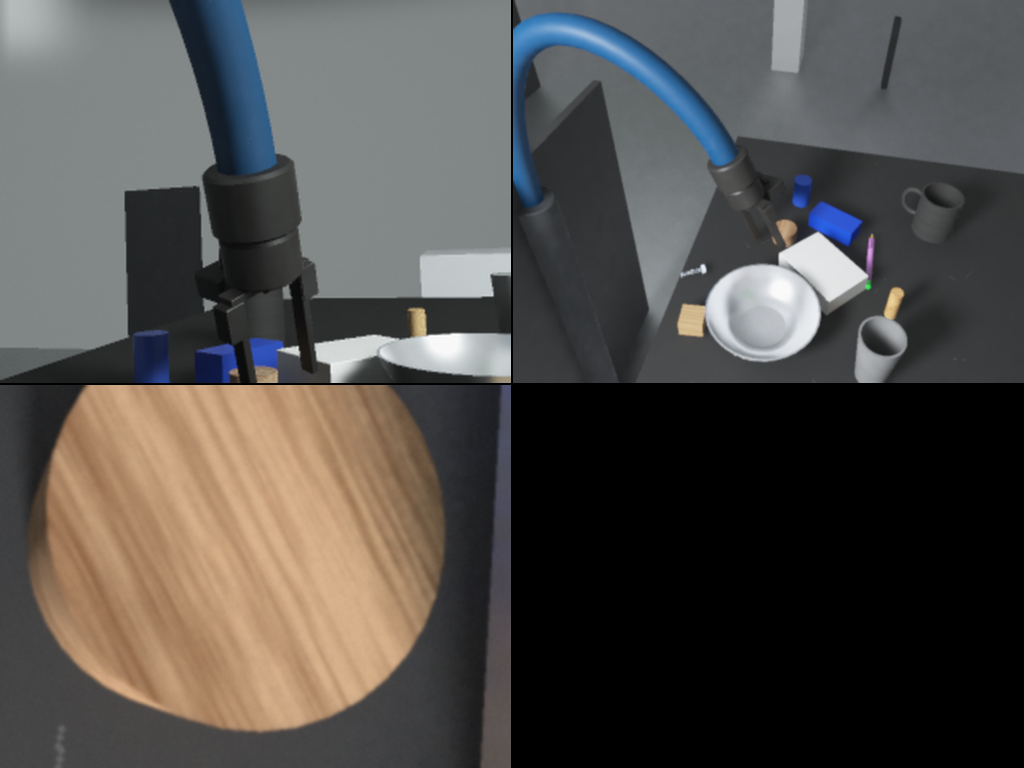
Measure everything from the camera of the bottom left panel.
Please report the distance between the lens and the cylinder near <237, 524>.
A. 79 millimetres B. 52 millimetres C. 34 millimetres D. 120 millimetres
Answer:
A
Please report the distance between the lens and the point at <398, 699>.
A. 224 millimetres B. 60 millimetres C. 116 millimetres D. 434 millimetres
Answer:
C
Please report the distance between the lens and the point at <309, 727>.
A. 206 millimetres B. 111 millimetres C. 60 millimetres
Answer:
B
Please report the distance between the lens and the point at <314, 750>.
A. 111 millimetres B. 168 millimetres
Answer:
A
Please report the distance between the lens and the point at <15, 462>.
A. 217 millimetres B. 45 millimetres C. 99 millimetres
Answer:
C
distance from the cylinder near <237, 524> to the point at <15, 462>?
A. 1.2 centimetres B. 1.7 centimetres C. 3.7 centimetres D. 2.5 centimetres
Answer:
C
